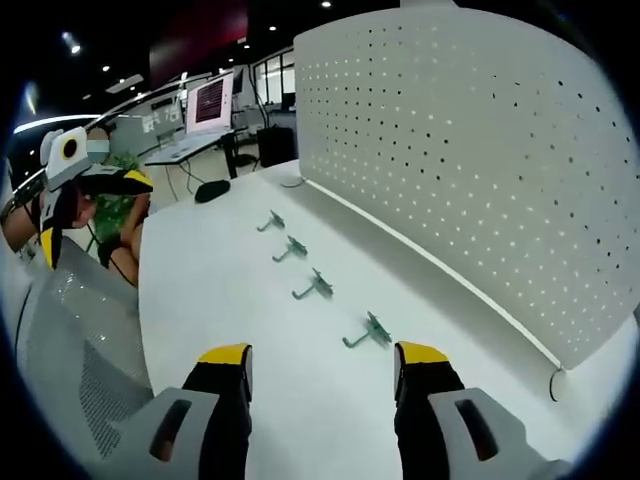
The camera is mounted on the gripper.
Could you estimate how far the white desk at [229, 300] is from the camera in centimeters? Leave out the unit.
25.1

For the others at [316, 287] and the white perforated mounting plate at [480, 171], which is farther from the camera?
others

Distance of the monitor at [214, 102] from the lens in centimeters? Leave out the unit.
57.4

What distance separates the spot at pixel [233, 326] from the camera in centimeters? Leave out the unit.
22.3

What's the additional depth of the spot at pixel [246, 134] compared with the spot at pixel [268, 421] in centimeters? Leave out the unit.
361.6

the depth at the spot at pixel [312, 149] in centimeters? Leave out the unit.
42.7

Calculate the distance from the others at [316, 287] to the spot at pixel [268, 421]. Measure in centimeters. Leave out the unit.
17.4

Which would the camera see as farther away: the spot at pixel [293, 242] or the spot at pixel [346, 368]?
spot at pixel [293, 242]

